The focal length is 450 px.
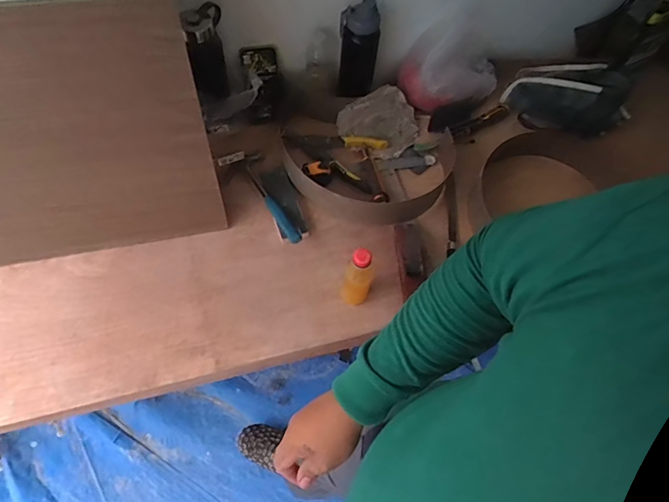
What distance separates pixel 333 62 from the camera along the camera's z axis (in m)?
0.98

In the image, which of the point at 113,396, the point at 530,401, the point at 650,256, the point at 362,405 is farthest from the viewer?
the point at 113,396

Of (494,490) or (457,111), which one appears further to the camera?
(457,111)

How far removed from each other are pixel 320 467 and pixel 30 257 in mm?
692

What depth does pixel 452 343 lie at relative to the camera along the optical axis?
1.478 ft

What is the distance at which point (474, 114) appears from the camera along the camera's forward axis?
3.387 ft

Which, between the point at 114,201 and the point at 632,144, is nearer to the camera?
the point at 114,201

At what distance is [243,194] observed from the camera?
953mm

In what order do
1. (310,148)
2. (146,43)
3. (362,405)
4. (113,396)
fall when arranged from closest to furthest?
(362,405), (146,43), (113,396), (310,148)

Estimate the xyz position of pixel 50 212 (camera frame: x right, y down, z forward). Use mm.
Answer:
(-505, -68, 797)

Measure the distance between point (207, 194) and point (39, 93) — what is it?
0.29 meters

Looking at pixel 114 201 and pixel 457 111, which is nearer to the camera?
pixel 114 201

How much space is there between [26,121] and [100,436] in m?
0.95

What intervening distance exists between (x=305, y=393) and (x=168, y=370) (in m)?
0.67

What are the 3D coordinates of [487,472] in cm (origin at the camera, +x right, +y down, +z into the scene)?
(7.8, 11.3, 22.7)

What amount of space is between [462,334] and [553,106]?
0.78 meters

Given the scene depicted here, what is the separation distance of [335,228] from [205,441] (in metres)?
0.79

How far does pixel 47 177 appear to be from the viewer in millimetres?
757

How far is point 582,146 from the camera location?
103.1 centimetres

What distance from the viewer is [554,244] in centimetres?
26.9

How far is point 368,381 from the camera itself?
472 millimetres

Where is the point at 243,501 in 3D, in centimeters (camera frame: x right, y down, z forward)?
(-25.1, 68.8, 123.1)

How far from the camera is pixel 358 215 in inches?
35.40
